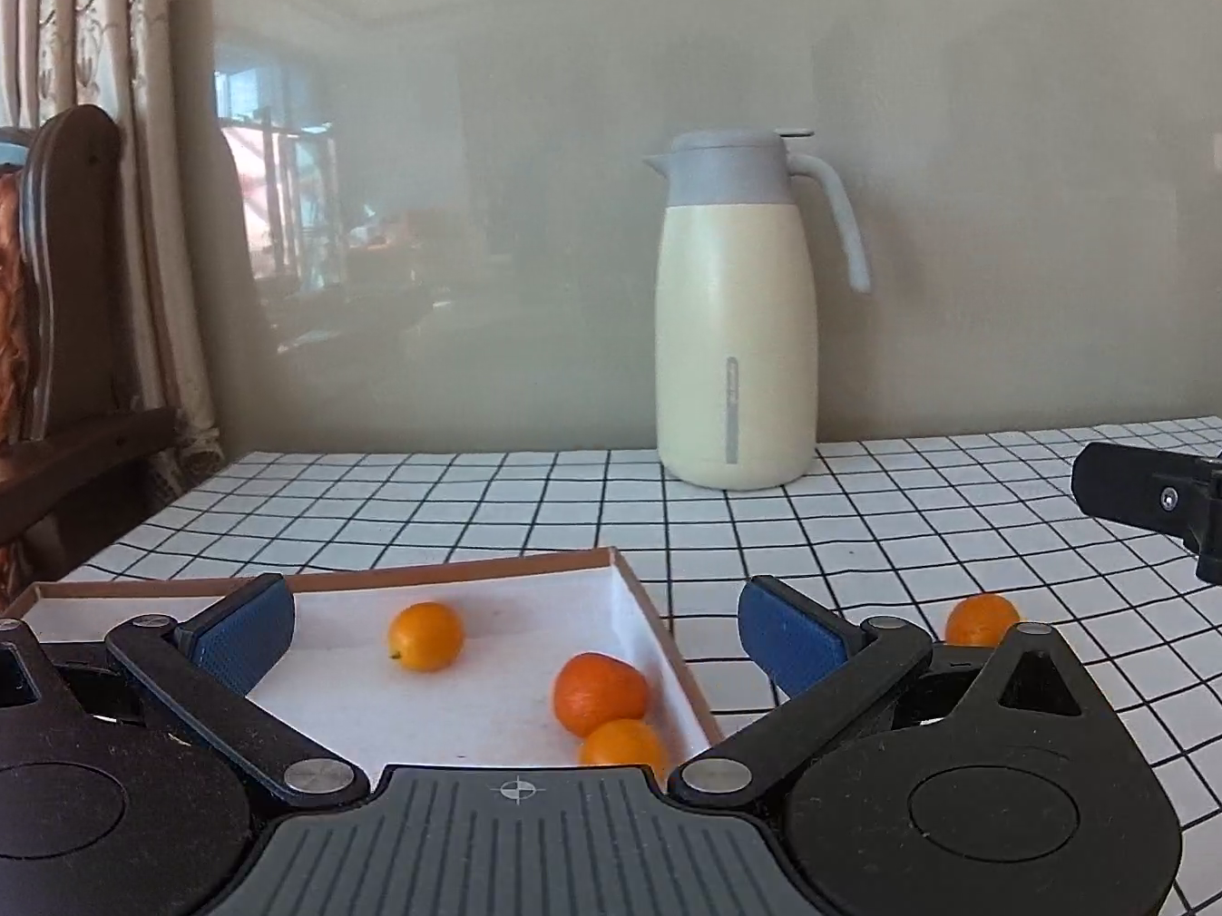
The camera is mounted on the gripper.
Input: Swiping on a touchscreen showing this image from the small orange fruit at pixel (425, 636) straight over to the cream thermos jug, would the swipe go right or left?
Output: right
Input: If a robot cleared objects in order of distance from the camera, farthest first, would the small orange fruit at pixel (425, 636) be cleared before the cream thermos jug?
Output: no
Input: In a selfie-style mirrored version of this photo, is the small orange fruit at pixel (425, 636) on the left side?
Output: no
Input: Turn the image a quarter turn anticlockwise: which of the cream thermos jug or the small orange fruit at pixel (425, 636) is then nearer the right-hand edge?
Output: the small orange fruit
